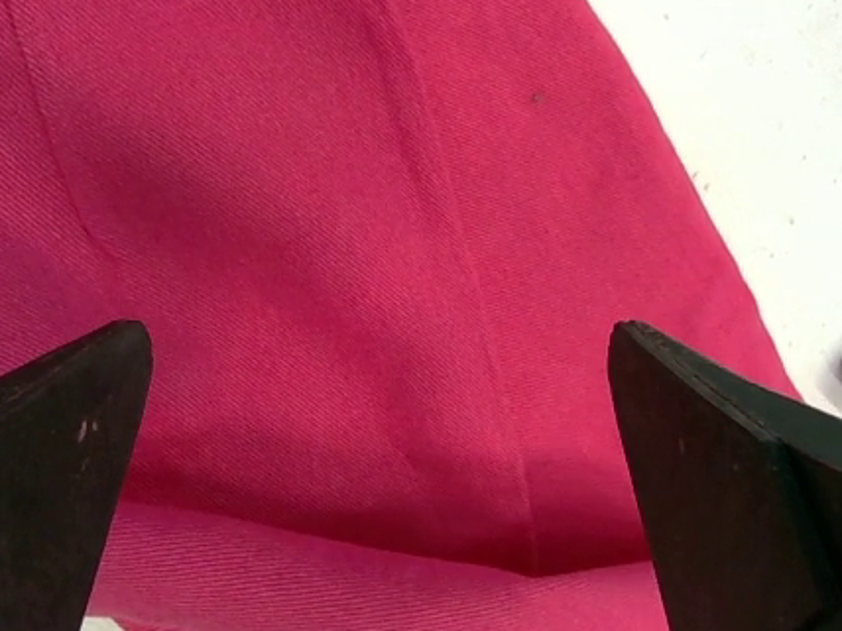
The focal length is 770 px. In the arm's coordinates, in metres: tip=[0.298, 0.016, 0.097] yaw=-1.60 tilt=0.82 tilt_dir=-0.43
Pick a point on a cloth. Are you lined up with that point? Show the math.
Cloth: pixel (215, 59)
Going straight down, the gripper lands at: (269, 265)
Gap right in the image ≈ -0.014 m
Gap up in the image ≈ 0.061 m
Image right, in the arm's axes = (cos(yaw), sin(yaw)) = (cos(-1.60), sin(-1.60)) = (-0.029, -1.000)
Image up, in the arm's axes = (-sin(yaw), cos(yaw)) = (1.000, -0.029)
Move = gap right × image right + gap up × image up = -0.014 × (-0.029, -1.000) + 0.061 × (1.000, -0.029) = (0.061, 0.012) m
Target = tip + move = (0.298, 0.016) + (0.061, 0.012) = (0.359, 0.028) m
Distance to move = √(0.061² + 0.012²) = 0.062 m
Lined up (within 0.02 m)? 0.062 ≥ 0.02, so no
